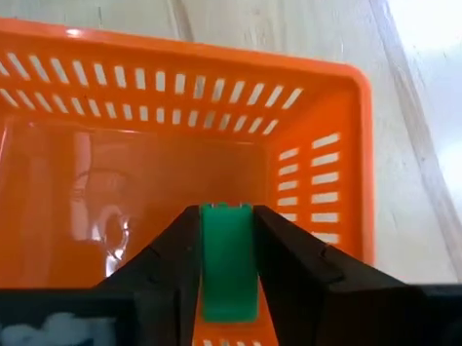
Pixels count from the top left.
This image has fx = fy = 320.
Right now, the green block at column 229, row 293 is 2.3 cm from the gripper tips.
